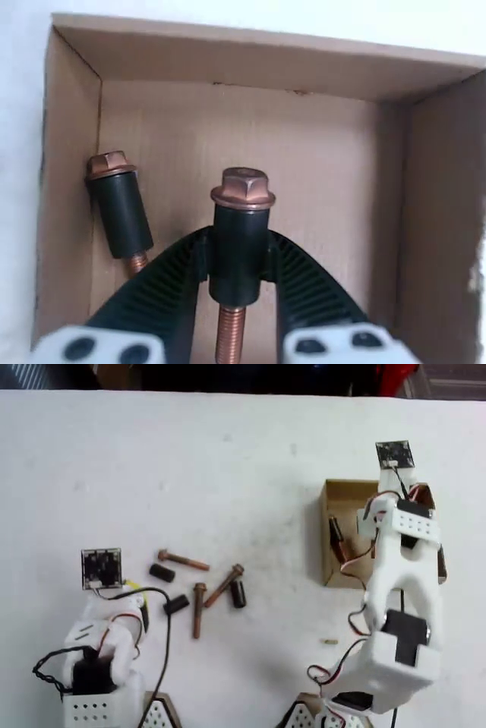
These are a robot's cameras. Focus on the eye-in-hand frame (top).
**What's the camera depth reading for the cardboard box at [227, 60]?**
About 0.129 metres.

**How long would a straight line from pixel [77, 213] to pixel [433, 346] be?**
About 0.159 metres.

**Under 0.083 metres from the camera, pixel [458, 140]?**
No.

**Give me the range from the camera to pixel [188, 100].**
About 0.158 metres.

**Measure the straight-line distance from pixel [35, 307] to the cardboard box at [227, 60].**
About 0.108 metres.

